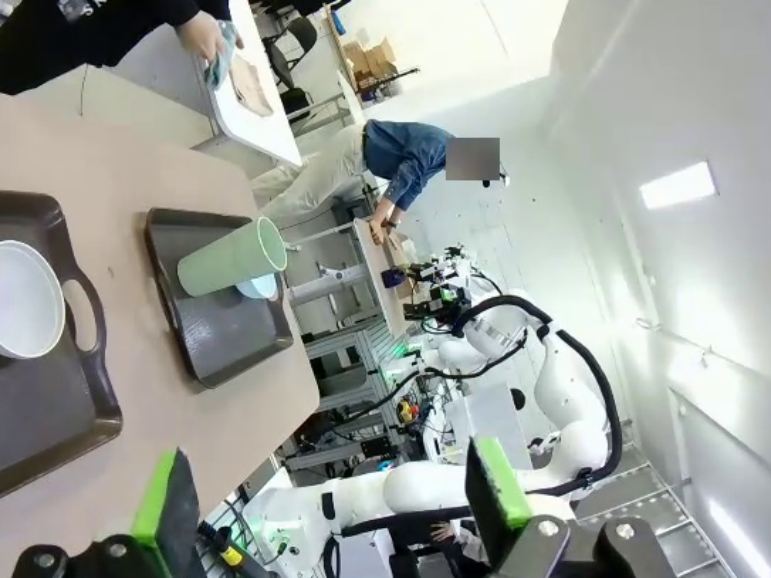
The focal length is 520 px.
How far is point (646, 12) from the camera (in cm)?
260.9
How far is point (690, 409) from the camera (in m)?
3.806
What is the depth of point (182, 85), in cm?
293.2
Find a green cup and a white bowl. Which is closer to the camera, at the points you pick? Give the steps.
Green cup: pixel (246, 253), depth: about 72.8 cm
White bowl: pixel (22, 324), depth: about 42.9 cm
Depths: 42.9 < 72.8
Closer: white bowl
